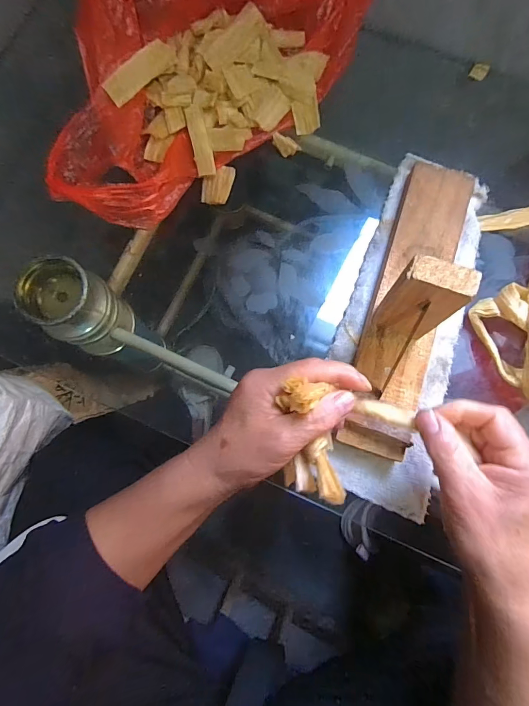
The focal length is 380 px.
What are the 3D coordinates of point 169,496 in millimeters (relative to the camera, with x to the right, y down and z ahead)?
(-69, 104, 275)

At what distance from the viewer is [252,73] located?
38.9 centimetres

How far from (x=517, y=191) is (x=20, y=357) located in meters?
0.73

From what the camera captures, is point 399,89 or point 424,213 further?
point 399,89

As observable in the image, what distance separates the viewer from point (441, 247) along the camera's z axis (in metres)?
0.35

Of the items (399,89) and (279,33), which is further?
(399,89)

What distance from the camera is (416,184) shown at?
0.36m

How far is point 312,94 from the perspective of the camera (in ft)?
1.29

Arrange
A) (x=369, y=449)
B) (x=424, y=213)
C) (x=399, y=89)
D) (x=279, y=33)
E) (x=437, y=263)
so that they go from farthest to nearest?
(x=399, y=89)
(x=279, y=33)
(x=424, y=213)
(x=369, y=449)
(x=437, y=263)

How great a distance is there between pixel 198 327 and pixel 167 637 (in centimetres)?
50.3

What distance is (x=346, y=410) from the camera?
0.838ft

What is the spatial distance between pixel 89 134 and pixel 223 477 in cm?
35.9

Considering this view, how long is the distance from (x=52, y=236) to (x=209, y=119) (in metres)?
0.30

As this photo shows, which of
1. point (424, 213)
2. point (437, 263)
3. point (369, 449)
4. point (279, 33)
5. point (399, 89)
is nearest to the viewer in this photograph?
point (437, 263)

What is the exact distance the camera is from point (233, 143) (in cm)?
38.7

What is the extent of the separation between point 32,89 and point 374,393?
53.3 centimetres

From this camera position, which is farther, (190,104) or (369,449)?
(190,104)

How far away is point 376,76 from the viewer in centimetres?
48.3

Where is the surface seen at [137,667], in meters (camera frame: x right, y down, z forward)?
(-0.124, 0.305, 0.368)

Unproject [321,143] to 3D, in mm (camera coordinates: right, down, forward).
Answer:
(76, -281, 508)

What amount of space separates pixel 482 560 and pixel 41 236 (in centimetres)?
61.4

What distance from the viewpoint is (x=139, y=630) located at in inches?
14.78

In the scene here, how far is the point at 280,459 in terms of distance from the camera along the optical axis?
0.25 metres
